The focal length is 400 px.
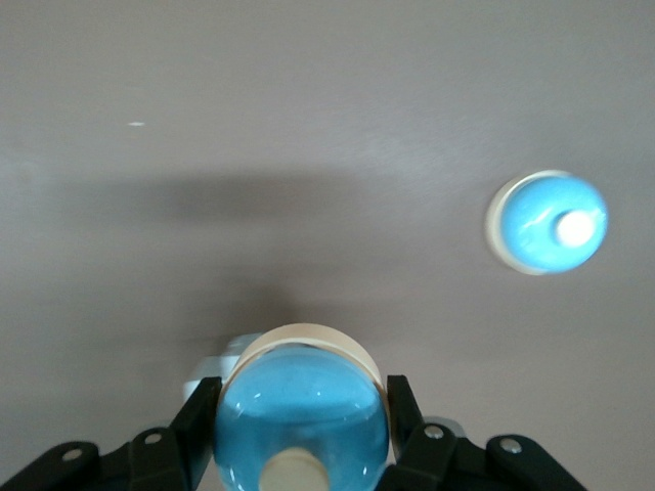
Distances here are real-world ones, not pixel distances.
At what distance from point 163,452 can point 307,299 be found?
0.536 feet

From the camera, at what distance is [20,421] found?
0.904 feet

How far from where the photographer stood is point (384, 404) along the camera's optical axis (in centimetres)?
13.4

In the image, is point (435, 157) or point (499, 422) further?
point (499, 422)

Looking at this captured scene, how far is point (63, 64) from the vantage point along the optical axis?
23.7 cm

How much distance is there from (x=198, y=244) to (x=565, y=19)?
0.868ft

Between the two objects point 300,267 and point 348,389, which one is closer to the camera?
point 348,389

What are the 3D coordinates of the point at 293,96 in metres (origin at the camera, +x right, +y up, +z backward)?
(-0.022, 0.092, -0.242)

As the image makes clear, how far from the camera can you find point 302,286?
0.262 meters

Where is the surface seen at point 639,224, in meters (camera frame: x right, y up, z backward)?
(0.203, 0.015, -0.257)

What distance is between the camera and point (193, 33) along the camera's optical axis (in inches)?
9.24

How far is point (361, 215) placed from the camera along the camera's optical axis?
0.255 metres

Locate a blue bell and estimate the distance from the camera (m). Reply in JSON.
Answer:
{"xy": [302, 405], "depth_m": 0.118}

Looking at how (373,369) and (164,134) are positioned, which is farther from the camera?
(164,134)

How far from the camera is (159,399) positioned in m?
0.274

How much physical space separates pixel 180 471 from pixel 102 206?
0.686 feet

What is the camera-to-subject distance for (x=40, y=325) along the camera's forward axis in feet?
0.866

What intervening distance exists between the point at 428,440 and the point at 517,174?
197mm
